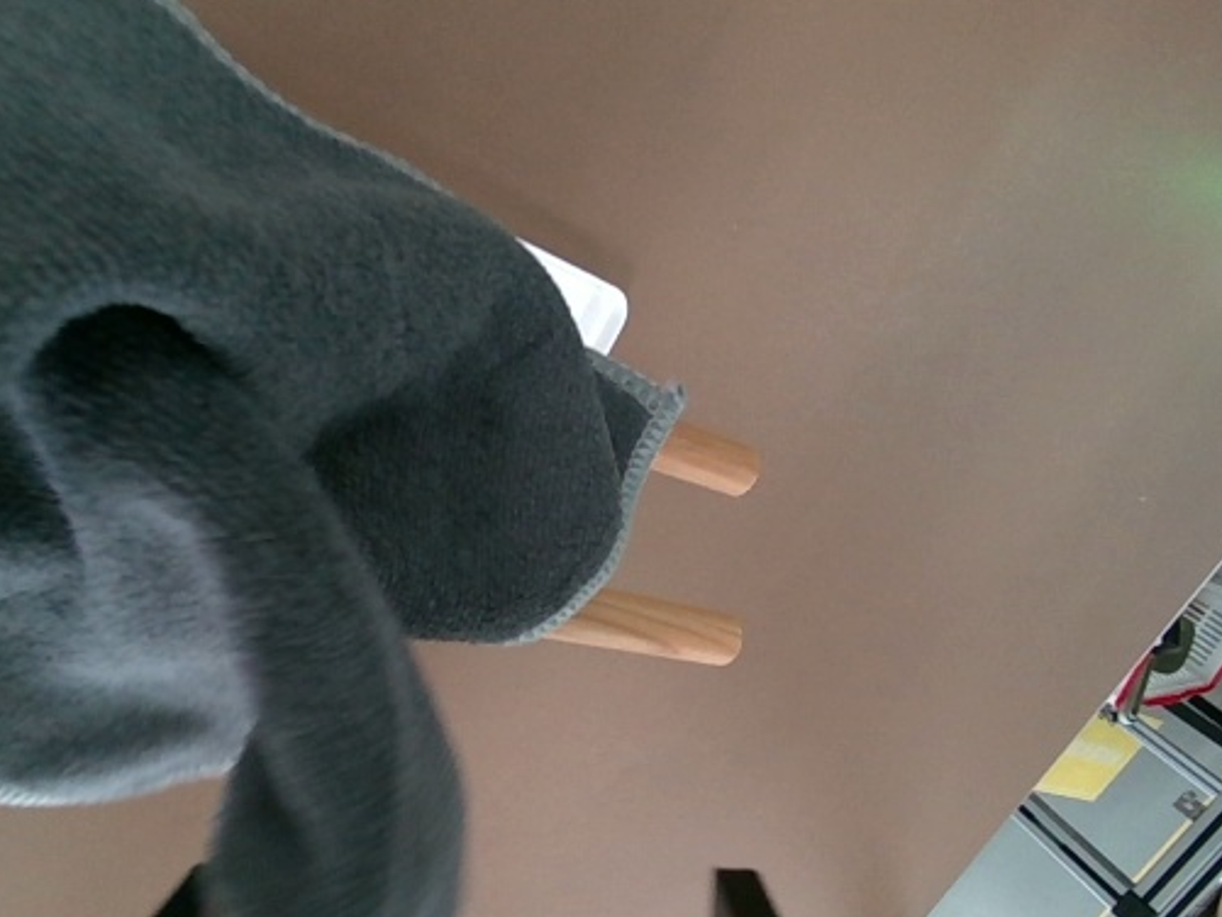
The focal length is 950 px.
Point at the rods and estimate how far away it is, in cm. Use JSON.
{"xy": [691, 457], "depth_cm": 24.7}
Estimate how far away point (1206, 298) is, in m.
0.49
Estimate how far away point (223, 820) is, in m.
0.12
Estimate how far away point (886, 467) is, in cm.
44.8
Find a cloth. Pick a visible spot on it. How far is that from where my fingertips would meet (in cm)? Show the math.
Where the fingertips would meet: at (479, 897), depth ≈ 16.4 cm
Cloth: at (120, 432), depth ≈ 10.5 cm
Ahead = object depth - fingertip depth = 10.5 - 16.4 = -5.9 cm
Right of the fingertips ≈ -3.7 cm
Down from the fingertips ≈ -7.4 cm
Total distance = √(ahead² + right² + down²) = √((-5.9)² + (-3.7)² + (-7.4)²) = 10.2 cm
